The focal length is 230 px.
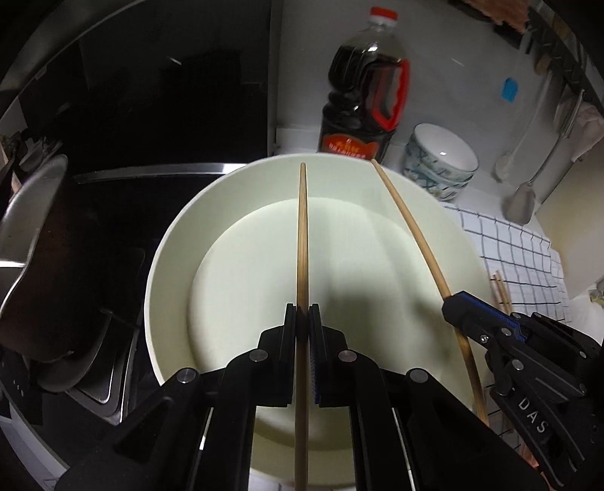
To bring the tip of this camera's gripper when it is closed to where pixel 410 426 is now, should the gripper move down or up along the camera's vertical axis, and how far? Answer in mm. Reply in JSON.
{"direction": "down", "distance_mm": 16}

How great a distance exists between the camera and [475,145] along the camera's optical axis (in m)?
0.32

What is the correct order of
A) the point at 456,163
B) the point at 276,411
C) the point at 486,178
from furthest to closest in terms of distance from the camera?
the point at 486,178 → the point at 456,163 → the point at 276,411

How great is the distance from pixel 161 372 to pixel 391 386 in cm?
12.7

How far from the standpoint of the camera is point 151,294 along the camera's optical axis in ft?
0.45

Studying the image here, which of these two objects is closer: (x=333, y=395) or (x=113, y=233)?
(x=333, y=395)

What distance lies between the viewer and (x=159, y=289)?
147 mm

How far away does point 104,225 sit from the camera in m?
0.26

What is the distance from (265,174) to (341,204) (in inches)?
3.83

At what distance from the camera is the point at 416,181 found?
0.30 meters

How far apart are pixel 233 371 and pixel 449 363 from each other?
207 millimetres

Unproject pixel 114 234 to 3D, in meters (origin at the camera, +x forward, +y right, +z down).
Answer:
(0.248, -0.265, -0.026)

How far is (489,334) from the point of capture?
88 millimetres

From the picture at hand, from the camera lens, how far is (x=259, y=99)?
23.9cm

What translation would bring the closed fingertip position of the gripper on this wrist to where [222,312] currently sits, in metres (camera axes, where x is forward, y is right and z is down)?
(0.060, -0.070, 0.017)

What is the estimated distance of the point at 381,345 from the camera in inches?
7.32

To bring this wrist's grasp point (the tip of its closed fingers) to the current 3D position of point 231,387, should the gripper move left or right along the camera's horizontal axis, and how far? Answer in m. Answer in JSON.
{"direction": "left", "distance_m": 0.021}

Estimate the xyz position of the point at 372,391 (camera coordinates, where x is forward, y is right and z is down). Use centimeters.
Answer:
(5.8, 2.1, 4.1)

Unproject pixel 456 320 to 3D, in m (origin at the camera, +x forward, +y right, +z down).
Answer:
(0.115, 0.095, 0.042)

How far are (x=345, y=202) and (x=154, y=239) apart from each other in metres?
0.24

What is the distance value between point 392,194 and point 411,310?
4.48 inches

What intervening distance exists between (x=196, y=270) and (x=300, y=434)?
6.72 inches

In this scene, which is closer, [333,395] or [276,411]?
[333,395]

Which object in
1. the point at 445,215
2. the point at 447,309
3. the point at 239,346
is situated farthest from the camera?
the point at 445,215

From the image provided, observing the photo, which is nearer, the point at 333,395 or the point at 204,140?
the point at 333,395

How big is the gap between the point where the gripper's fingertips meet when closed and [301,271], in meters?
0.03

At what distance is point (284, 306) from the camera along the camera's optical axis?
199 millimetres
